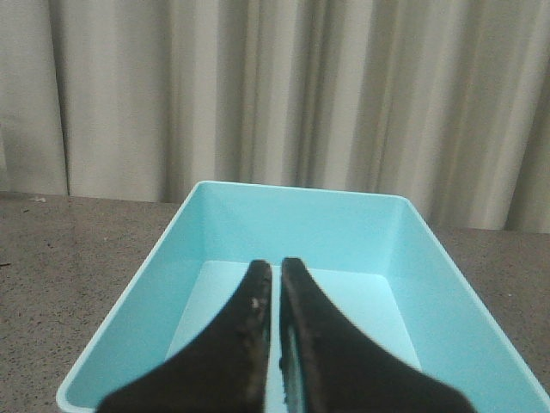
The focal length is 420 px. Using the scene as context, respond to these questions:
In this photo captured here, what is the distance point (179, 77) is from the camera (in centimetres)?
66.5

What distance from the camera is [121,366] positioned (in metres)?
0.264

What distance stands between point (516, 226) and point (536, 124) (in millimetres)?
169

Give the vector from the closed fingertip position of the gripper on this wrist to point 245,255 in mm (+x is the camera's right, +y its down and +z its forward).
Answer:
(-36, 46, 393)

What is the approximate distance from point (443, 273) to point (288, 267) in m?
0.283

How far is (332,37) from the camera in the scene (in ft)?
2.094

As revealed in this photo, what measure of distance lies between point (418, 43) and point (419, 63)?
0.095ft

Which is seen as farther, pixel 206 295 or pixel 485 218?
pixel 485 218

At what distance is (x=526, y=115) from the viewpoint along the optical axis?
633mm

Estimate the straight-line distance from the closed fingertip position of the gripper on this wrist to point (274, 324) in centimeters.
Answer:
1.7

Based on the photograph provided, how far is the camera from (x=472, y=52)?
646 millimetres

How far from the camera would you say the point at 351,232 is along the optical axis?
49.4cm

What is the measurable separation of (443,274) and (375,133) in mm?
380

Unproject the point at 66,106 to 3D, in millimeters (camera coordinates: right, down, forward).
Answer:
(-319, -126, 652)

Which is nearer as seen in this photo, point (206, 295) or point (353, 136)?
point (206, 295)

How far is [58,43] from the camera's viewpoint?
0.626m

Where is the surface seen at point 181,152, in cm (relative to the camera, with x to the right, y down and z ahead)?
(-15.5, -6.0, 69.9)

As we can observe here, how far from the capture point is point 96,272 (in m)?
0.491

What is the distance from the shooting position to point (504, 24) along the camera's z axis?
2.043ft

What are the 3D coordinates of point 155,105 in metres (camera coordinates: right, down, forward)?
(-0.186, -0.129, 0.656)

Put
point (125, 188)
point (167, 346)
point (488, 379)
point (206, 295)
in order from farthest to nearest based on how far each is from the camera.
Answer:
point (125, 188)
point (206, 295)
point (167, 346)
point (488, 379)

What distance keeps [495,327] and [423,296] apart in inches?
4.62

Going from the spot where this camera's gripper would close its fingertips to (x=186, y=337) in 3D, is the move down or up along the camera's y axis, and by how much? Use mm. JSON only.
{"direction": "down", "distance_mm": 101}

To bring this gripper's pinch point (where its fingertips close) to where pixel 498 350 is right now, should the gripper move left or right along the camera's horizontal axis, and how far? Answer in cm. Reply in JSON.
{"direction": "right", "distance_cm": 13.6}

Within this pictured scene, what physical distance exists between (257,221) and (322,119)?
0.253 metres

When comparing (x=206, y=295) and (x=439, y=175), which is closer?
(x=206, y=295)

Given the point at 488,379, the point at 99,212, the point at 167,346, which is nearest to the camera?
the point at 488,379
